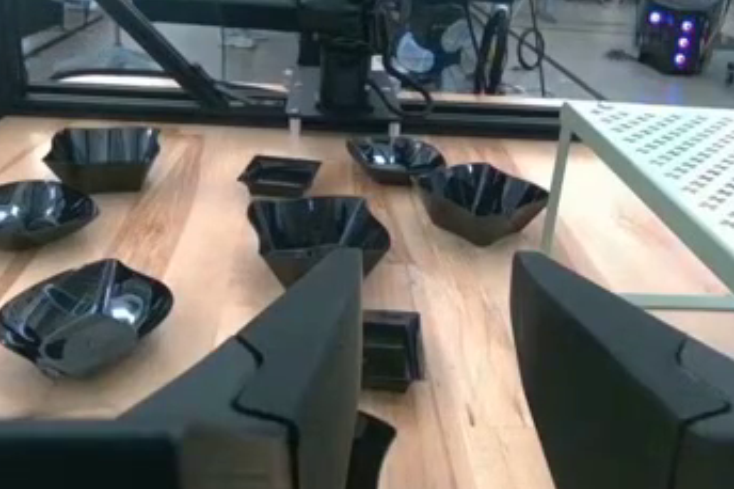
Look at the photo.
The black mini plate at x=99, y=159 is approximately 87 millimeters in width.
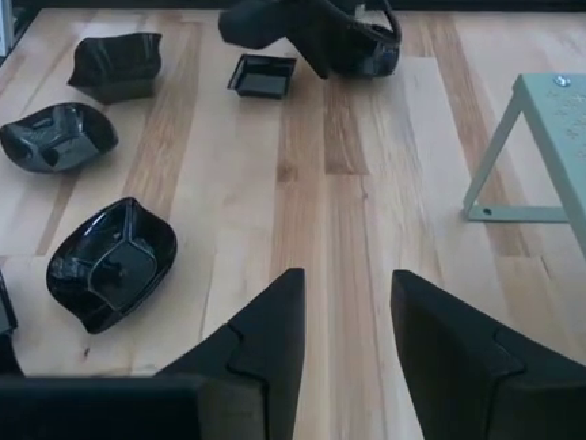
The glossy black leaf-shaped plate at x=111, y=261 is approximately 88 millimeters in width.
